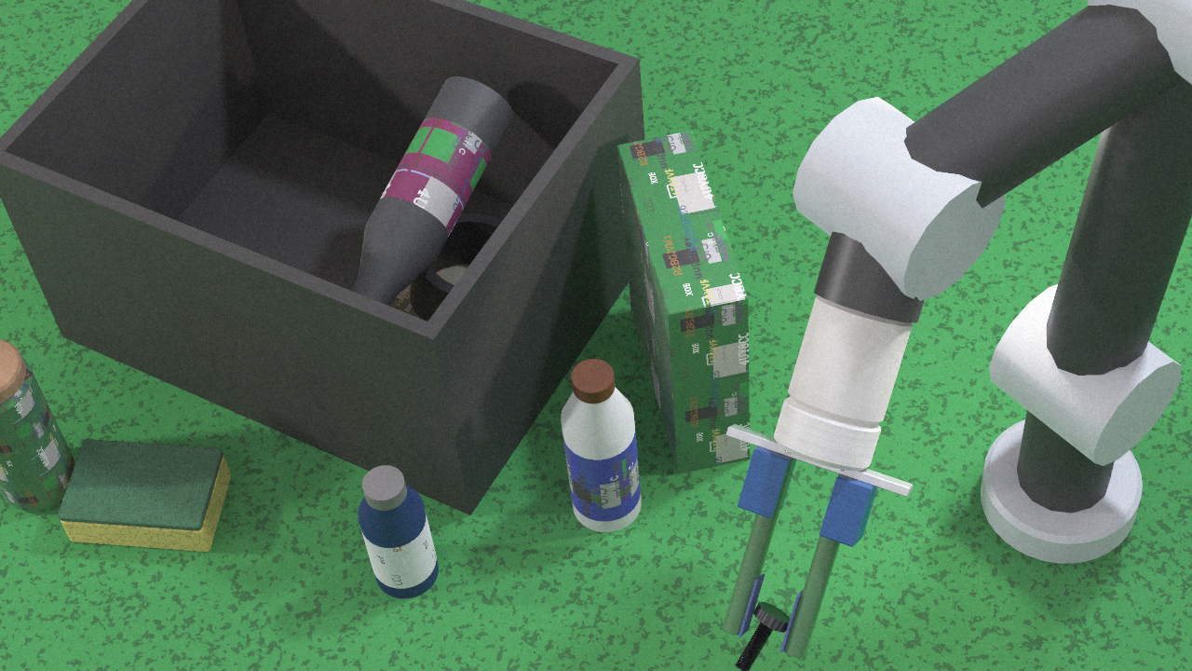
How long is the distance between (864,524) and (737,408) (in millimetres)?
249

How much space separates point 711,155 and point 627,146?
0.891ft

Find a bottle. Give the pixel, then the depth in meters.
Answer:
[397,534], 1.429 meters

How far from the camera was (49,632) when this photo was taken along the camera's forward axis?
4.913ft

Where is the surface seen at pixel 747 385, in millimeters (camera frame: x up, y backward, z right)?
(-37, -1476, 112)

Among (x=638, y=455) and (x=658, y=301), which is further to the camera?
(x=638, y=455)

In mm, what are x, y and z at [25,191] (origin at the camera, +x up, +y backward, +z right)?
(108, -1508, -430)

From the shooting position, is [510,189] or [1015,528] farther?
[510,189]

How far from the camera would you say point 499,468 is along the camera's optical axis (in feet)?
5.105

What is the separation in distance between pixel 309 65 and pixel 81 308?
292 mm

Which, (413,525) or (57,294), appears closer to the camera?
(413,525)

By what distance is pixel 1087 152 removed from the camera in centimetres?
172.5

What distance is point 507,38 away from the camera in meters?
1.562

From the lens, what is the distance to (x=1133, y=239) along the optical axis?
124.5 cm

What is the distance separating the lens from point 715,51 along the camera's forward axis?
183.2 centimetres

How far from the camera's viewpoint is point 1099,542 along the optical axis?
4.773 feet

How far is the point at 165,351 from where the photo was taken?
159.4cm

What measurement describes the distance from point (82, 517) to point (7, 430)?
90 millimetres

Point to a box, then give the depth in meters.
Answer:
(685, 299), 1.399 meters
